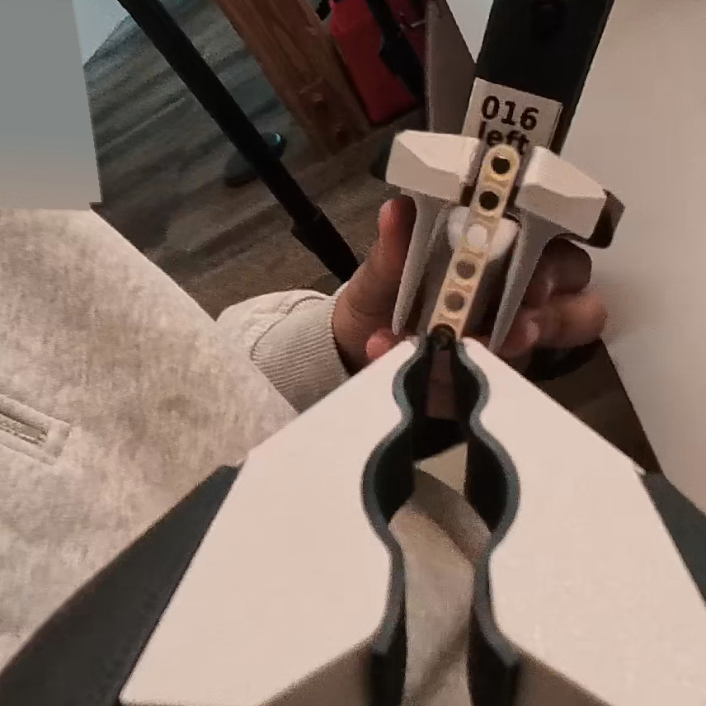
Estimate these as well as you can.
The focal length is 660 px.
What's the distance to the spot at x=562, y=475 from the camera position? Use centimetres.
Maybe 8.9 cm.
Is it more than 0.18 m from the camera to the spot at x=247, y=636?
No.
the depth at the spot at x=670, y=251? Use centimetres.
28.7 cm from the camera.
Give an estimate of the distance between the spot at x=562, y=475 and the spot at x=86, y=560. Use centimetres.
approx 16.0 cm
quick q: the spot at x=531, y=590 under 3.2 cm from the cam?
No.
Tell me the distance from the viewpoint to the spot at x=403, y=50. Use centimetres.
Maybe 86.4 cm.
